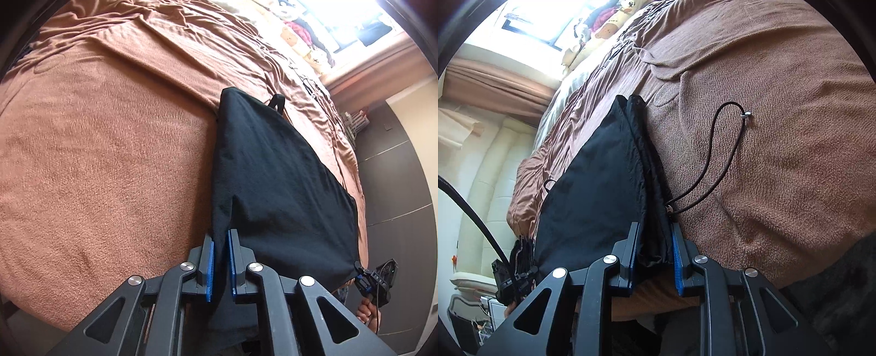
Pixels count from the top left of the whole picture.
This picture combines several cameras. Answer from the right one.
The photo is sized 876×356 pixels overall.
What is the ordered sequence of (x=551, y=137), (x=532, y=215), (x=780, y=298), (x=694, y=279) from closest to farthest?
1. (x=780, y=298)
2. (x=694, y=279)
3. (x=532, y=215)
4. (x=551, y=137)

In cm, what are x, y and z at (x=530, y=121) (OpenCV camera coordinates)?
(-132.1, -69.3, 137.1)

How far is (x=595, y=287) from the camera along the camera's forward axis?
0.060 meters

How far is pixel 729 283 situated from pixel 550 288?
0.264 feet

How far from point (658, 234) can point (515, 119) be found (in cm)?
202.4

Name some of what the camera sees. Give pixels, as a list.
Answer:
- blanket [780,137]
- pants [597,178]
- cream padded wall [493,170]
- bright window [541,25]
- black cable [465,203]
- black drawstring [725,164]

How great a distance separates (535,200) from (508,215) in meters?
0.275

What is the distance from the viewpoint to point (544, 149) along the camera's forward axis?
0.955 meters

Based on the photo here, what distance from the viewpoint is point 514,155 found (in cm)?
122.2

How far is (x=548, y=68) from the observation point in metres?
1.127

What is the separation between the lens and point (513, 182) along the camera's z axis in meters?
1.092

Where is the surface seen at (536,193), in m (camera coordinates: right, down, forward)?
(-0.615, 0.027, 0.742)

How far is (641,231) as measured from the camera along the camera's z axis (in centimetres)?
11.2

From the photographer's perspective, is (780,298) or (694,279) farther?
(694,279)

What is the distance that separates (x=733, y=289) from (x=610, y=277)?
0.195 ft

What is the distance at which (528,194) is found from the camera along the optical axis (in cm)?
76.2

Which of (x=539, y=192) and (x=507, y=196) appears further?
(x=507, y=196)

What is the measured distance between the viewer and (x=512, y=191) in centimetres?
104.3
